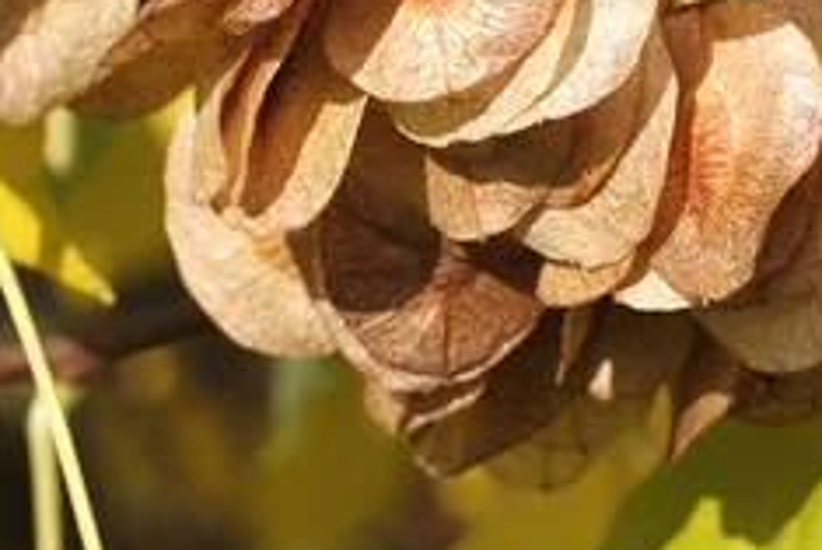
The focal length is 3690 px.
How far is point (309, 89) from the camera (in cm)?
24.1
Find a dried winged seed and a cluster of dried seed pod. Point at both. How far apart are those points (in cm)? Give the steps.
Dried winged seed: pixel (736, 138), depth ≈ 24.2 cm
Cluster of dried seed pod: pixel (515, 36), depth ≈ 23.4 cm
Difference in the image plane ≈ 1.6 cm
Depth difference = 24.2 − 23.4 = 0.8 cm
Distance = √(difference in the image plane² + depth difference²) = √(1.6² + 0.8²) = 1.8 cm
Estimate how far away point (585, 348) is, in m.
0.260
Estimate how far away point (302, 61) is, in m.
0.241
